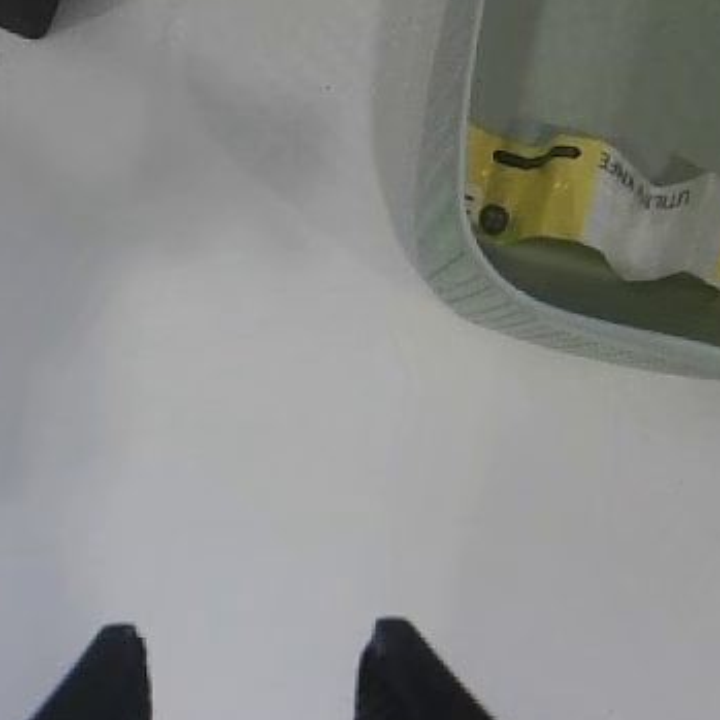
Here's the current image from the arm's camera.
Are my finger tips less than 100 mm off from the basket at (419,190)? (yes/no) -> no
